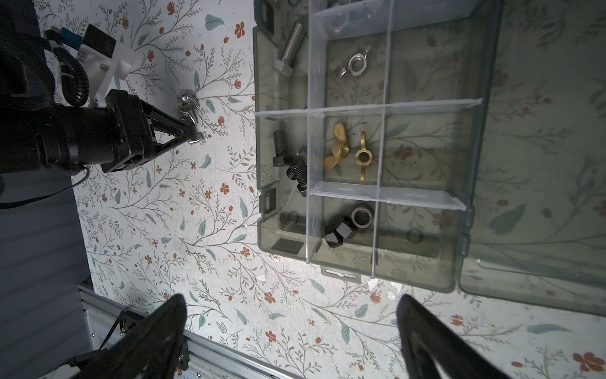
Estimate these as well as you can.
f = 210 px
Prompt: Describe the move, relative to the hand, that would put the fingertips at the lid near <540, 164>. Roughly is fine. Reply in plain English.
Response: Head 21 centimetres to the right, 2 centimetres up and 11 centimetres forward.

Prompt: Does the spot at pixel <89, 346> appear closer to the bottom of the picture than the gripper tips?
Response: Yes.

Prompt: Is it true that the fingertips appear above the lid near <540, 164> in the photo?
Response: No.

